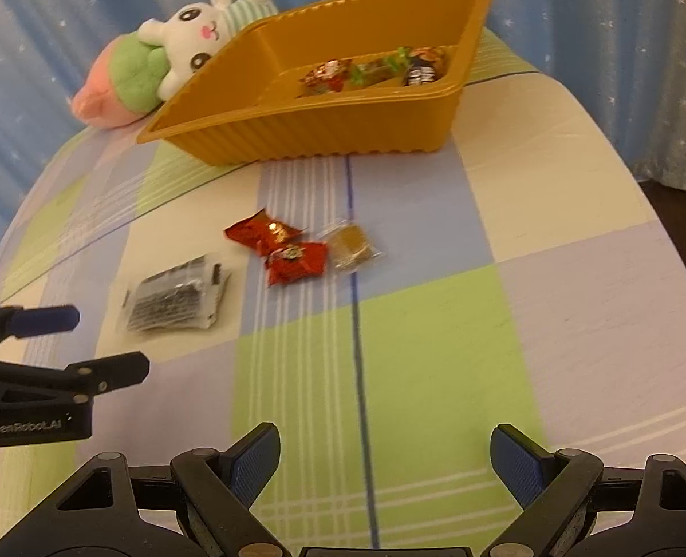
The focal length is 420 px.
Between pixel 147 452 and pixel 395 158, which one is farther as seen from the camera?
pixel 395 158

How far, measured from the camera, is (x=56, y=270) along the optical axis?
413 millimetres

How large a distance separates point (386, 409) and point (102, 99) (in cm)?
55.7

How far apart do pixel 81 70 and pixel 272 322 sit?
2.669 ft

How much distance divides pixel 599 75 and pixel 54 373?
94.1cm

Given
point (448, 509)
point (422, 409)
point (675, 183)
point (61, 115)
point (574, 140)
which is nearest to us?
point (448, 509)

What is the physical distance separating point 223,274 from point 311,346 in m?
0.10

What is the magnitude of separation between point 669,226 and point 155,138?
49.08 inches

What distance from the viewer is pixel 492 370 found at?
178mm

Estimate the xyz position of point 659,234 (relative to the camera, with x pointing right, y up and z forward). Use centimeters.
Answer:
(16.4, 2.9, 18.1)

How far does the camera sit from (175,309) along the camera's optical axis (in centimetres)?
25.8

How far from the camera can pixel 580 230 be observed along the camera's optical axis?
0.20 m

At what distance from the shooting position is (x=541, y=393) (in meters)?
0.16

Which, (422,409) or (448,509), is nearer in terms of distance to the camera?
(448,509)

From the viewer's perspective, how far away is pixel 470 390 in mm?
177

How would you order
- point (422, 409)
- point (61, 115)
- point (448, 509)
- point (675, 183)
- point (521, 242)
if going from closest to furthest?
point (448, 509) → point (422, 409) → point (521, 242) → point (61, 115) → point (675, 183)

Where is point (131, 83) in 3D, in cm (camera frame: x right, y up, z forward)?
(-28.7, 26.8, 48.5)

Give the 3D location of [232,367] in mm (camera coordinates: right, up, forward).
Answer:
(-63, -50, 236)

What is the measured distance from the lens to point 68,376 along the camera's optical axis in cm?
17.1

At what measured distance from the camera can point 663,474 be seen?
65mm

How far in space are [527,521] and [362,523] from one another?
0.398 feet

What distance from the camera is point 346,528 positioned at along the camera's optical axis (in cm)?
16.1

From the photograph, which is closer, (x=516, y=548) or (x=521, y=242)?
(x=516, y=548)
